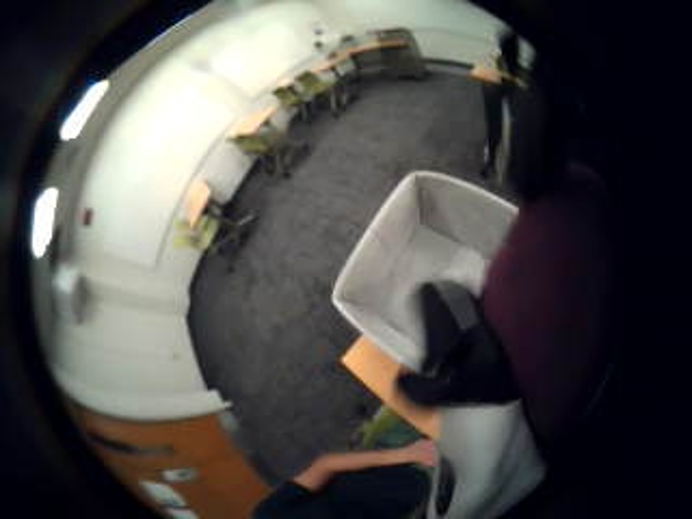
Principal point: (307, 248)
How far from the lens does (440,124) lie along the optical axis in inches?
44.52
